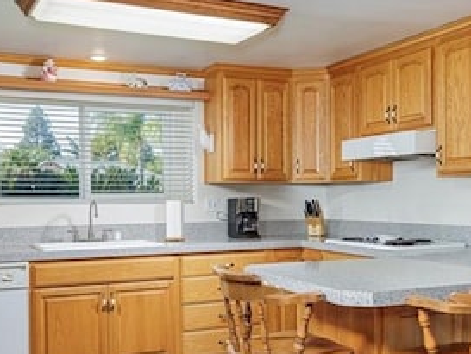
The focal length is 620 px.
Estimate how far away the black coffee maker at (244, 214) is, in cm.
481.2
